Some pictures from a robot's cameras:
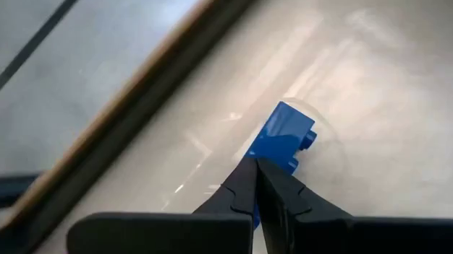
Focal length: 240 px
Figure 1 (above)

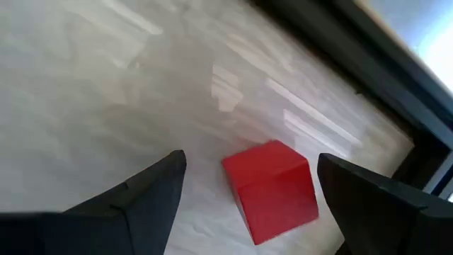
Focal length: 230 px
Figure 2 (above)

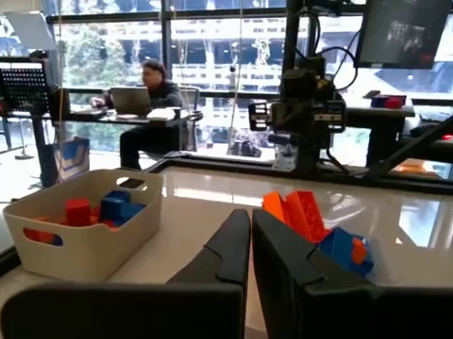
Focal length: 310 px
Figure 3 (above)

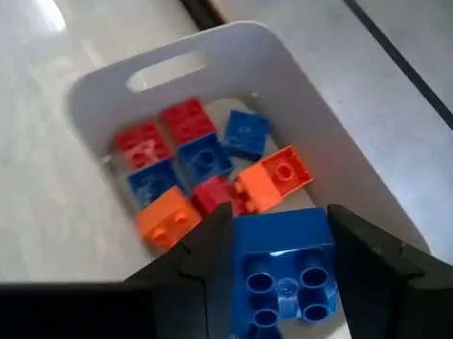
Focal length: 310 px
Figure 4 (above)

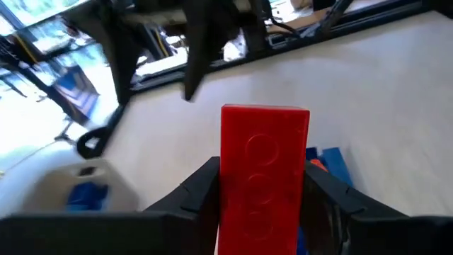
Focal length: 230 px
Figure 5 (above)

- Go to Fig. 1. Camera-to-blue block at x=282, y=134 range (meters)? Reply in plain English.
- Depth: 0.105 meters.
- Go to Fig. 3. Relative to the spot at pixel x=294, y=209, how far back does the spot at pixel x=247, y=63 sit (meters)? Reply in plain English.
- Around 2.741 meters, I think.
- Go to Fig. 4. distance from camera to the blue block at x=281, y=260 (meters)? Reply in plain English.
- The blue block at x=281, y=260 sits about 0.090 meters away.
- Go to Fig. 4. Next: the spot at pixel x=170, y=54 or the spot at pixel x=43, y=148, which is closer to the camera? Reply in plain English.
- The spot at pixel x=170, y=54 is nearer.
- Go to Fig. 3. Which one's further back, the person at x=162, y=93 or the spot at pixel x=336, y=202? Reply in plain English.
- That's the person at x=162, y=93.
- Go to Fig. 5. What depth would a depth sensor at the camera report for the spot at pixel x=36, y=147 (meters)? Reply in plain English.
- Approximately 2.456 meters.
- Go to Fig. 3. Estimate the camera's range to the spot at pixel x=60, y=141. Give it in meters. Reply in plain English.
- 2.765 meters.
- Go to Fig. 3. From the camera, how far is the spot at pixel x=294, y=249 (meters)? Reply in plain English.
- It's 0.074 meters away.
